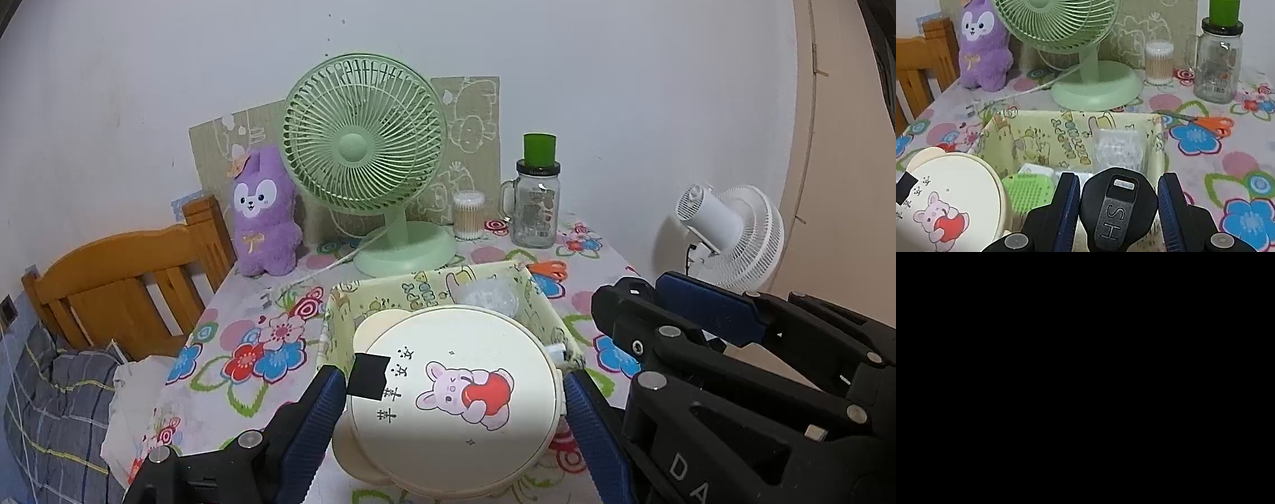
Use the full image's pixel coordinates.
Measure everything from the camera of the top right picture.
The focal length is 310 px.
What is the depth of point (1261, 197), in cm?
34.3
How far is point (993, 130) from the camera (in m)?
0.336
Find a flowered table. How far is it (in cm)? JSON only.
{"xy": [1261, 213], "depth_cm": 32.2}
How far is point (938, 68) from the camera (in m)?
0.677
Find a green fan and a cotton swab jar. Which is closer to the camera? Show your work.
Green fan: at (1066, 2), depth ≈ 38.9 cm
Cotton swab jar: at (1159, 62), depth ≈ 57.6 cm
Compare the depths: 38.9 < 57.6
Closer to the camera: green fan
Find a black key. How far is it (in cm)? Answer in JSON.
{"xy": [1116, 220], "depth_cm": 11.0}
